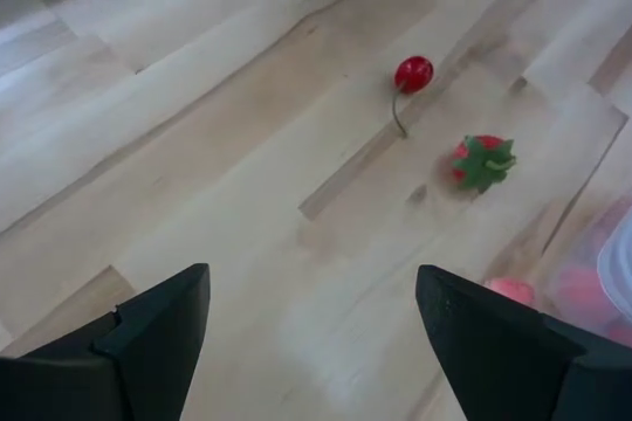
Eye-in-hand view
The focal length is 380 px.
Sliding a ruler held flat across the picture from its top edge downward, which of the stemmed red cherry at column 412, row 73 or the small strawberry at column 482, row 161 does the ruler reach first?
The stemmed red cherry.
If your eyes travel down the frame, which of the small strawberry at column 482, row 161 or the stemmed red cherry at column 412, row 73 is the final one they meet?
The small strawberry.
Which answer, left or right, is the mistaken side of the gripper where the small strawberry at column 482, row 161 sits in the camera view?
Left.
